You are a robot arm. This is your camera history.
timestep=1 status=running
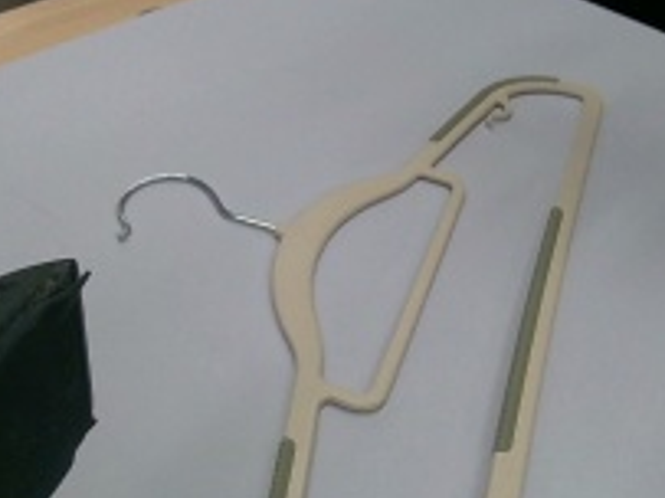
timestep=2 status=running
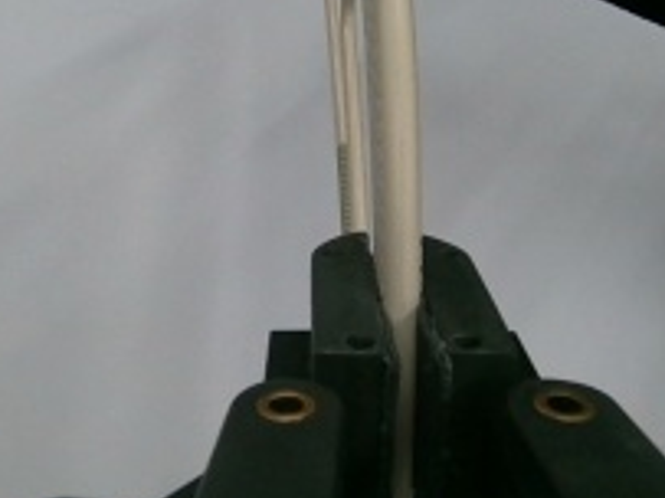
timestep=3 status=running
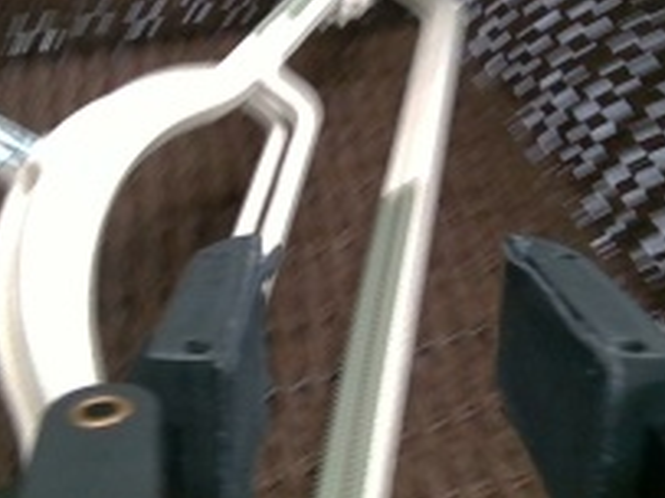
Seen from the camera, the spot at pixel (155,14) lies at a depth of 12.6 in.
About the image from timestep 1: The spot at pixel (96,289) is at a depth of 11.8 in.
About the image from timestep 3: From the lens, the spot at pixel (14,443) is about 8.8 in away.
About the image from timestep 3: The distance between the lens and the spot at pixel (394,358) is 9.5 in.
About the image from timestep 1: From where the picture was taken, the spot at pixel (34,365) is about 3.1 in away.
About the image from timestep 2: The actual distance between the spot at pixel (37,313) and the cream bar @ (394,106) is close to 8.2 in.
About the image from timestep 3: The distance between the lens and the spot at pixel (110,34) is 12.6 in.
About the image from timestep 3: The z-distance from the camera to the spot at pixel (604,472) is 3.0 in.
